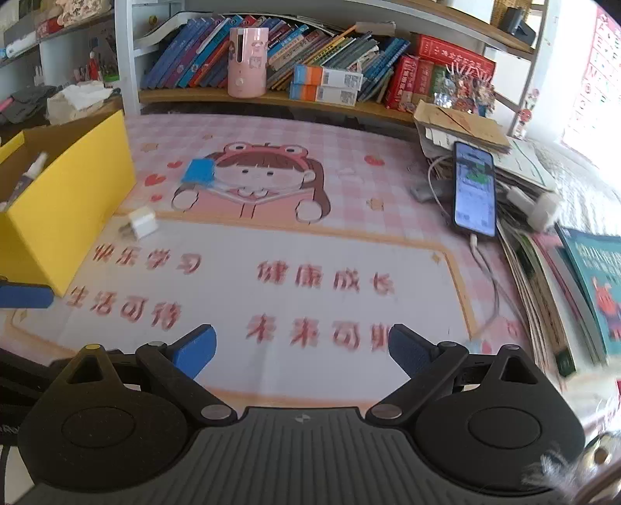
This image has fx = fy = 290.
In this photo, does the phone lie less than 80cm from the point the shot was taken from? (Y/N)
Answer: Y.
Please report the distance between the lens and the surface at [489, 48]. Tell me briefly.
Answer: The surface at [489, 48] lies at roughly 54cm from the camera.
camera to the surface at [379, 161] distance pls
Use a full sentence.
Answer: The image puts the surface at [379, 161] at a depth of 48cm.
